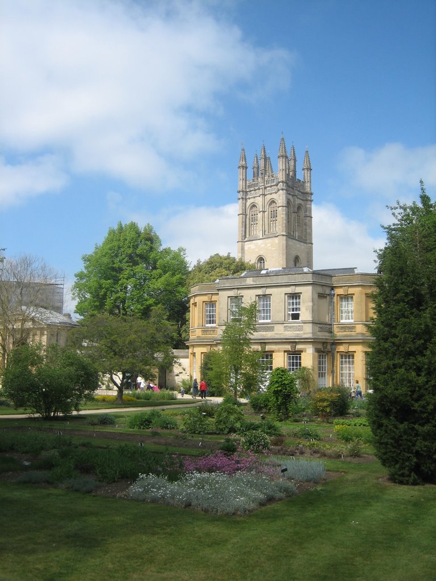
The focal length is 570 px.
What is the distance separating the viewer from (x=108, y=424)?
22.2m

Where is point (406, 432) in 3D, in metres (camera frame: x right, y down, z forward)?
(3.70, 2.79, 11.27)

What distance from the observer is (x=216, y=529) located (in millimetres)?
8188

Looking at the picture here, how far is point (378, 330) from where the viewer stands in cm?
1181

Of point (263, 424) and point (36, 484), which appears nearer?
point (36, 484)

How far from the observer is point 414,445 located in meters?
11.2

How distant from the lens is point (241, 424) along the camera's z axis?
19.3 metres

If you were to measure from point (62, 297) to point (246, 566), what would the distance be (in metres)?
65.1

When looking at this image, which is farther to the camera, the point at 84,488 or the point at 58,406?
the point at 58,406

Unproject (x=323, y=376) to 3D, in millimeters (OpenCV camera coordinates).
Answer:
(7233, 5907, 39344)

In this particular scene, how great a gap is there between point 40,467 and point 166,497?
3725mm

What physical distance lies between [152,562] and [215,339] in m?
35.4

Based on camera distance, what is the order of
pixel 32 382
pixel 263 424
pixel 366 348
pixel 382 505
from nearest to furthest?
pixel 382 505
pixel 263 424
pixel 32 382
pixel 366 348

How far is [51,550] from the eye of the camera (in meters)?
7.10

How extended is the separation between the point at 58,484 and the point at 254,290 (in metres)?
30.7

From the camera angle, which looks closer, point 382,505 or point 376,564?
point 376,564

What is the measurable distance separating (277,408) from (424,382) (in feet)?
50.4

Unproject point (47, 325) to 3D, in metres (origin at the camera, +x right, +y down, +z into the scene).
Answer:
(-14.17, 2.91, 47.75)

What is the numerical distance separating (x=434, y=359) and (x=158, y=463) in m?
5.81

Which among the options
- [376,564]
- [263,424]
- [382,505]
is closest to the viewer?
[376,564]

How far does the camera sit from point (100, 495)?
10.1 meters

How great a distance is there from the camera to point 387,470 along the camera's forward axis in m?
12.4

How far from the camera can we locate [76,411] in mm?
24406
